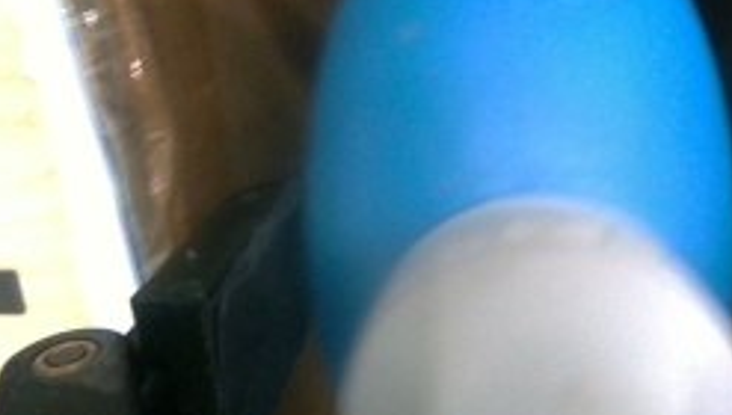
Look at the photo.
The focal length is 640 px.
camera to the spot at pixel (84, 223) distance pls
I'd estimate 28.5cm.

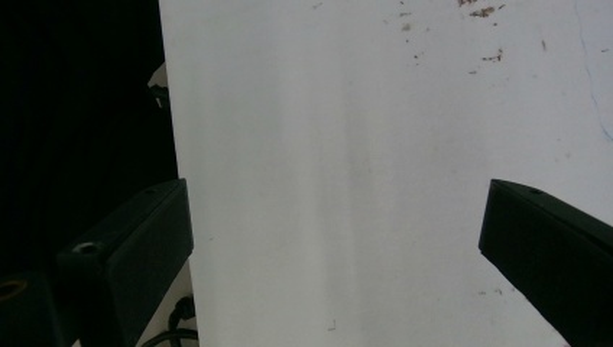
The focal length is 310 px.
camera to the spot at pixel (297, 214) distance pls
I'd estimate 22.8cm.

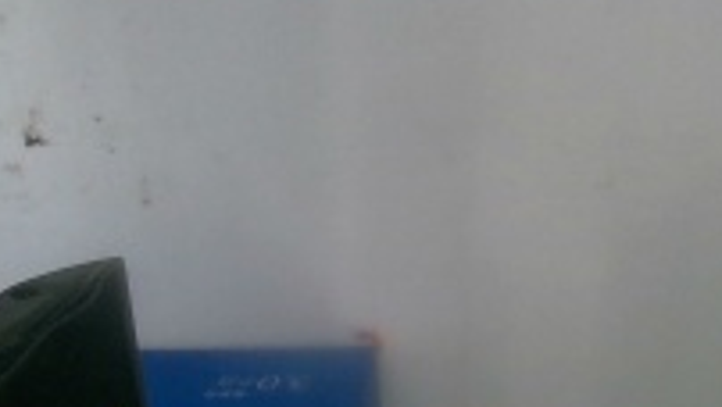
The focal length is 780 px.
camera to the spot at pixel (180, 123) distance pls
I'd estimate 27.0cm.

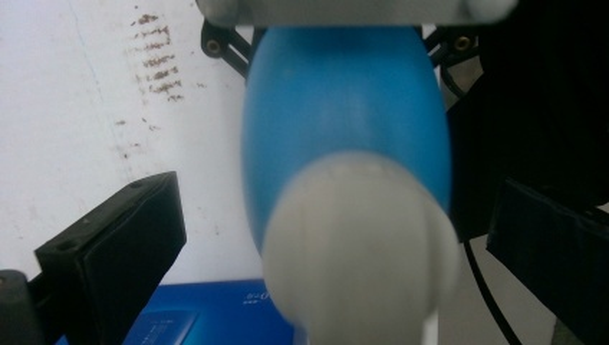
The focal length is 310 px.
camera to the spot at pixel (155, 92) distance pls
I'd estimate 27.5cm.

